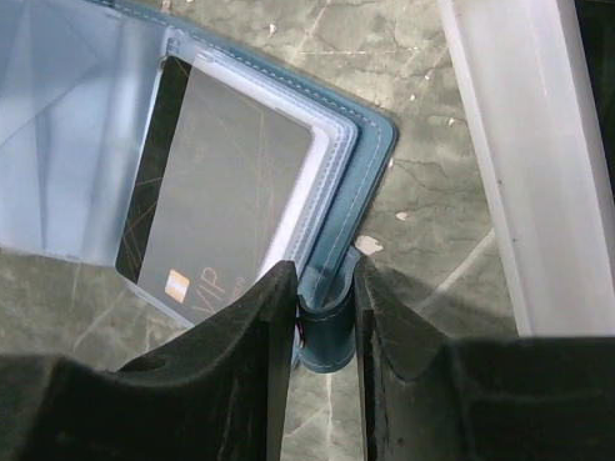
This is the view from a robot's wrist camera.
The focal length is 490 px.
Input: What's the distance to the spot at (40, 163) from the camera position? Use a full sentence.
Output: The spot at (40, 163) appears at a camera distance of 16.9 centimeters.
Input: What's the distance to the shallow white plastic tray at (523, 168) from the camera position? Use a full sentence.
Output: The shallow white plastic tray at (523, 168) appears at a camera distance of 9.2 centimeters.
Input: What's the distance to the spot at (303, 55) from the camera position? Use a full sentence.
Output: The spot at (303, 55) appears at a camera distance of 14.5 centimeters.
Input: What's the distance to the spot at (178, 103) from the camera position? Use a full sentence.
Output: The spot at (178, 103) appears at a camera distance of 15.8 centimeters.
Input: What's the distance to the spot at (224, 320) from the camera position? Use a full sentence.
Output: The spot at (224, 320) appears at a camera distance of 10.1 centimeters.
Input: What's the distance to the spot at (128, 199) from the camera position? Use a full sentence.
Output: The spot at (128, 199) appears at a camera distance of 17.8 centimeters.
